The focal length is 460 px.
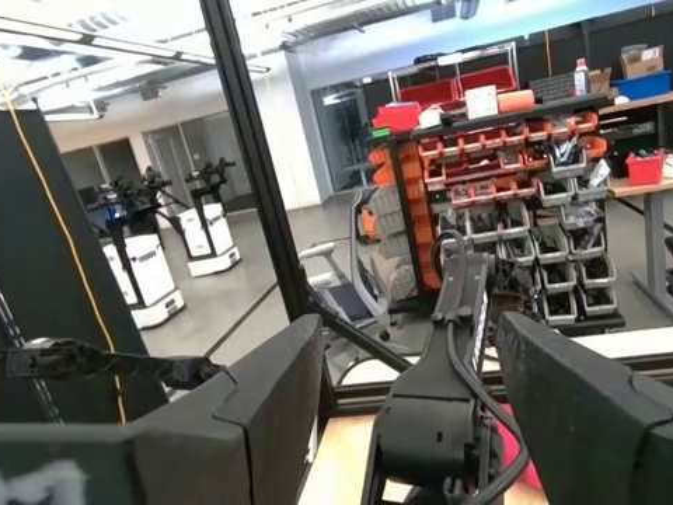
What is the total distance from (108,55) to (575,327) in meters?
5.140

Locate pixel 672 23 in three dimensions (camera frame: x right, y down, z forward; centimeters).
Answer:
(328.9, -224.6, 419.8)

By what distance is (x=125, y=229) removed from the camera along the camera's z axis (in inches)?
159.91

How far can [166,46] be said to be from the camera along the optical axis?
503.3 centimetres

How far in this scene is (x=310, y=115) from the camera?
5.501 metres

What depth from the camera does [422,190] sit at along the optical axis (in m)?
2.653

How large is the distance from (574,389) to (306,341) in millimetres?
48

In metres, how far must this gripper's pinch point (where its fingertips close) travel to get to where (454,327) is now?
0.274

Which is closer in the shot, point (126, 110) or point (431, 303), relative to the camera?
point (431, 303)

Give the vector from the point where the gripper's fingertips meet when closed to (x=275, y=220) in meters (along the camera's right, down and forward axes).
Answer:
(-0.116, -0.071, 0.642)

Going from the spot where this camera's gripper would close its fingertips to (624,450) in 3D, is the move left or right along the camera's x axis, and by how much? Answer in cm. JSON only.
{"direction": "right", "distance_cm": 2.2}

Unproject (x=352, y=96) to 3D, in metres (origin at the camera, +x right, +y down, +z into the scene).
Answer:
(0.200, -1.840, 5.332)

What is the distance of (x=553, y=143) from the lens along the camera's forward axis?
2083mm

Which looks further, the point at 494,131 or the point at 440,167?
the point at 440,167

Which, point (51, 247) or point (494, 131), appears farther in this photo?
point (51, 247)

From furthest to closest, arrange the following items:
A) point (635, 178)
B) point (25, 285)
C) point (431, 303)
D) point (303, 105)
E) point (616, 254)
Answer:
point (303, 105) → point (616, 254) → point (431, 303) → point (25, 285) → point (635, 178)

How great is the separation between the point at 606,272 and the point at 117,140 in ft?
16.750

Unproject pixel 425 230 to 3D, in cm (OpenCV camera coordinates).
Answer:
(55.0, -13.2, 275.0)

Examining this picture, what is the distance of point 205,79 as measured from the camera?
5240 millimetres

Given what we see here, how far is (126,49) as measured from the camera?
15.571 ft

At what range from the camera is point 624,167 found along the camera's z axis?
2197 millimetres

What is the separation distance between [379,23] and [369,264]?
3.492 metres

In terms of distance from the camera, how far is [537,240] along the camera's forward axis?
2.259 meters

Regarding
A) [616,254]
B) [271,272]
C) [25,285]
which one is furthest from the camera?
[271,272]

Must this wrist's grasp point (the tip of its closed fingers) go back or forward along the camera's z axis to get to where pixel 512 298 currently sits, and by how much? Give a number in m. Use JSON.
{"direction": "forward", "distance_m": 0.355}

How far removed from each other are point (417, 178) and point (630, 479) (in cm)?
268.7

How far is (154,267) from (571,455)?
4284mm
